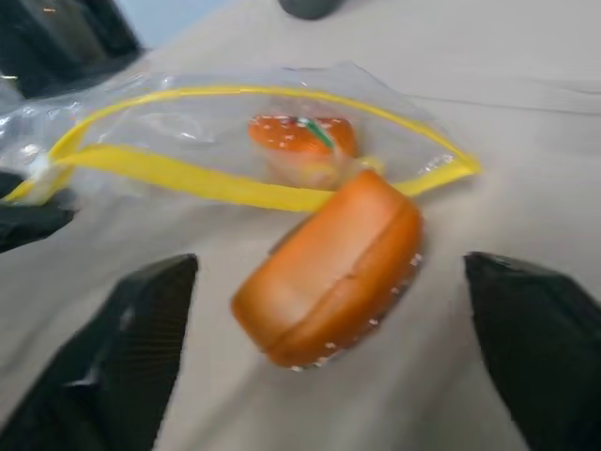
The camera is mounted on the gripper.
**Find the distance between the surface at (390, 220) and the camera. Answer in meters. Use a full sentence.**
Relative to the camera, the surface at (390, 220) sits at a depth of 0.119 metres.

**Give the depth of the surface at (245, 400) relative to the camera. Answer in meters. Use a full sentence.**
The camera depth at the surface at (245, 400) is 0.122 metres.

**Who is nearer to the camera, the surface at (318, 356) or the surface at (519, 286)? Use a full sentence.**
Between the surface at (318, 356) and the surface at (519, 286), the lens is nearest to the surface at (519, 286).

